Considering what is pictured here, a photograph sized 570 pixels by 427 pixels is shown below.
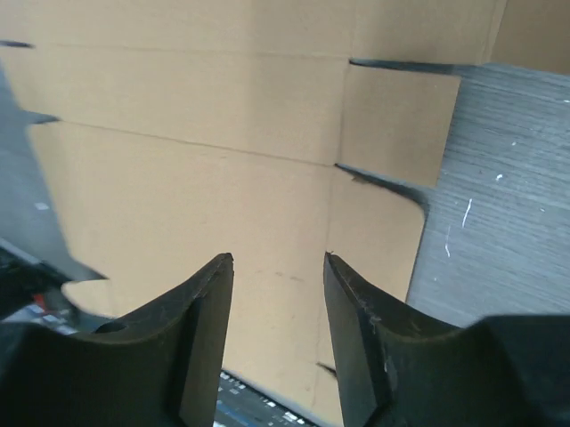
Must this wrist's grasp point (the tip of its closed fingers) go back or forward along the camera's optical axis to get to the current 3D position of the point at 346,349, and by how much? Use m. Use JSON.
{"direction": "back", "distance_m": 0.050}

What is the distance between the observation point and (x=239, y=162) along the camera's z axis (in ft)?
0.80

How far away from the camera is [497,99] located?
6.38 inches

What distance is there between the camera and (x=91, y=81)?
27.3 cm

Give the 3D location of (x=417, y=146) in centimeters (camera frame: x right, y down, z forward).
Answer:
(7.4, -3.8, 18.7)

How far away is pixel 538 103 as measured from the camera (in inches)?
6.15

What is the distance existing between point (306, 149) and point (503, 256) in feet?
0.42

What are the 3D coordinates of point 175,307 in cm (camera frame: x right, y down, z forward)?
(-2.6, 2.3, 8.8)

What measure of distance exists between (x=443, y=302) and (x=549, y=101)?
12.6 centimetres

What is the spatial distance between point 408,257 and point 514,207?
0.06 m

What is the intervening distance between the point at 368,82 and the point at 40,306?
564mm

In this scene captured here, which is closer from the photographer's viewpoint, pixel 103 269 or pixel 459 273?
pixel 459 273

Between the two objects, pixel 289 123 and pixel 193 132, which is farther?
pixel 193 132

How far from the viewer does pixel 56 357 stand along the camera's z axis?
0.133 ft

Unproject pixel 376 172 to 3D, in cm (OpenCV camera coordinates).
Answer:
(5.6, -2.7, 20.4)

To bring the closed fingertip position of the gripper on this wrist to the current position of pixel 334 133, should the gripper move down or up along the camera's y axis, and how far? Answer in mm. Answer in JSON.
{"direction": "up", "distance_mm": 67}

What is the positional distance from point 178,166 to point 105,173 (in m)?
0.09

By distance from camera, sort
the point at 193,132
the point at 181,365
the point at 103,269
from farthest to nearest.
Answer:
the point at 103,269
the point at 193,132
the point at 181,365

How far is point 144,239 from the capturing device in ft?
1.10

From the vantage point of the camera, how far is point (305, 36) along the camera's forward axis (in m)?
0.19

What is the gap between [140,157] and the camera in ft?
0.94

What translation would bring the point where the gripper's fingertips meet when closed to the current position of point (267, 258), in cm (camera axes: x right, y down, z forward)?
(-0.8, 1.4, 12.4)

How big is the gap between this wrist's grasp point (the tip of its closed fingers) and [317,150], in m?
0.09

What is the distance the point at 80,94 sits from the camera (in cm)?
28.5

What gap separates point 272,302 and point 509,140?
0.20 meters

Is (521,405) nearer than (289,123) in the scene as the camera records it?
Yes

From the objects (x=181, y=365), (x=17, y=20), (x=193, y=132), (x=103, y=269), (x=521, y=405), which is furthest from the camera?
(x=103, y=269)
